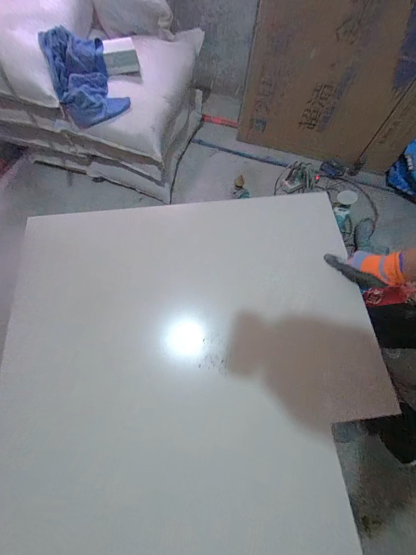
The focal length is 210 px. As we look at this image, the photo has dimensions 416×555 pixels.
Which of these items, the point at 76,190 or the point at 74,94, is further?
the point at 76,190

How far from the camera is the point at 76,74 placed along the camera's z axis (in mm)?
676

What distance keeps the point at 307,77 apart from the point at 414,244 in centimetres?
87.5

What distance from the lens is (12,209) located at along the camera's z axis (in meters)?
0.948

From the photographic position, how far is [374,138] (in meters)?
1.008

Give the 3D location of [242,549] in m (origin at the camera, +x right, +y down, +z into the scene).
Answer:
(0.069, 0.533, 0.415)

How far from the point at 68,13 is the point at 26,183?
63.7cm

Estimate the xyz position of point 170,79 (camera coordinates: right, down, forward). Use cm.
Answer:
(-16.7, -87.0, 93.2)

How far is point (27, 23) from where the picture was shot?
643 mm

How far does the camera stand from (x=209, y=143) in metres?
1.121

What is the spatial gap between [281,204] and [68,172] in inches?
38.56

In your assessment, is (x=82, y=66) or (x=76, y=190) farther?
(x=76, y=190)

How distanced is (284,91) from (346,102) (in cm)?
27.5

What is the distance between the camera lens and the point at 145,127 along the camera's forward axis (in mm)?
753

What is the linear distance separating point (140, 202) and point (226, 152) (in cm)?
53.0

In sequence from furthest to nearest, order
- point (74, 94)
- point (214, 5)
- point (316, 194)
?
point (214, 5)
point (74, 94)
point (316, 194)

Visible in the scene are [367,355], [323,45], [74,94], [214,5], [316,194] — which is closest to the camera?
[367,355]

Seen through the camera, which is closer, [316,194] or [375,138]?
[316,194]

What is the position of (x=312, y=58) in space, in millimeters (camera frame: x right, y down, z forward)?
(404, -846, 816)

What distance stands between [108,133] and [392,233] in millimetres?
1290

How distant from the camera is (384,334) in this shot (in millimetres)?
593

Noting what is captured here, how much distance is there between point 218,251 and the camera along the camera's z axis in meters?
0.645

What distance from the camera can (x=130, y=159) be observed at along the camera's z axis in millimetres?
834
